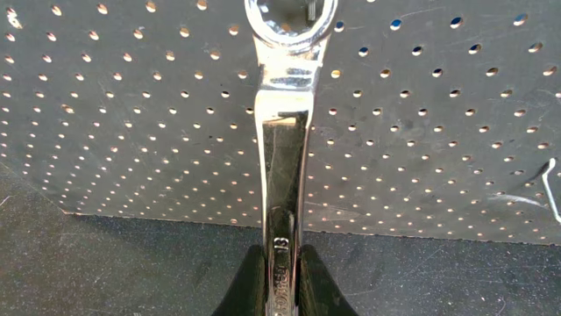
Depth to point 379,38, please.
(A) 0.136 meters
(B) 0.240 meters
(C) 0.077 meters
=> A
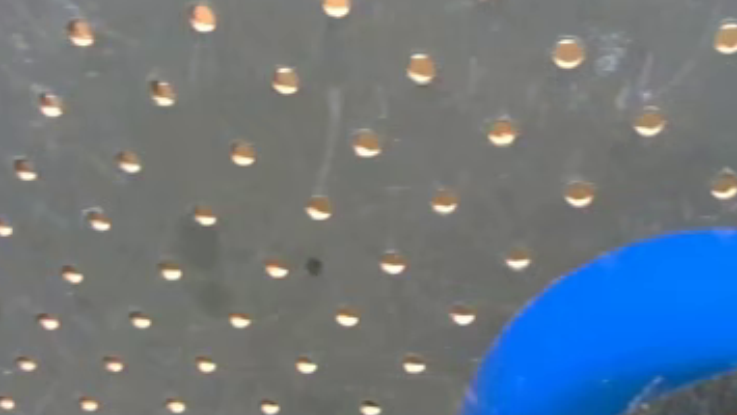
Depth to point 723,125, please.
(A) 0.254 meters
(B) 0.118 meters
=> B
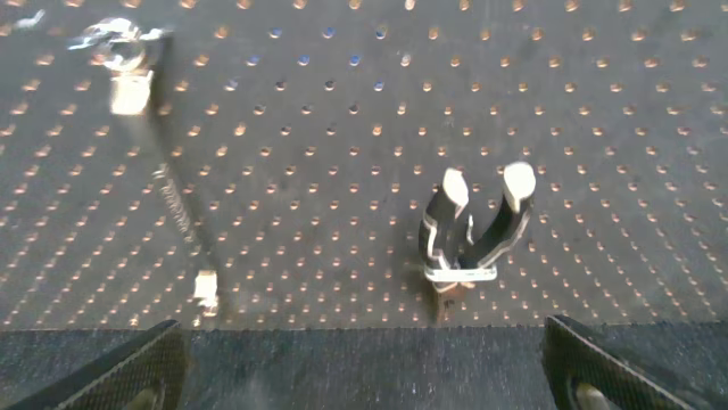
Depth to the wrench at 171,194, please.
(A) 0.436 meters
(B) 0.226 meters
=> B
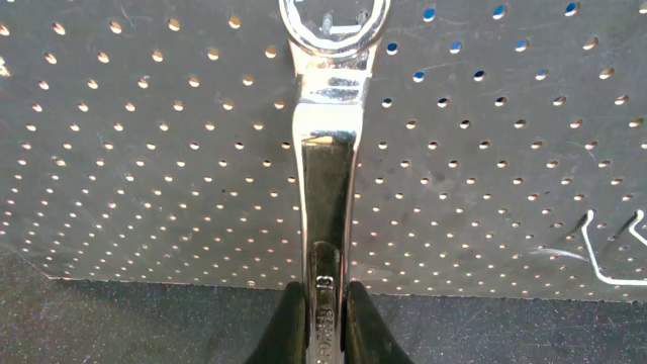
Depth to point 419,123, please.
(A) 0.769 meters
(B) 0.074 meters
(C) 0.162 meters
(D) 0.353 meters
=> C
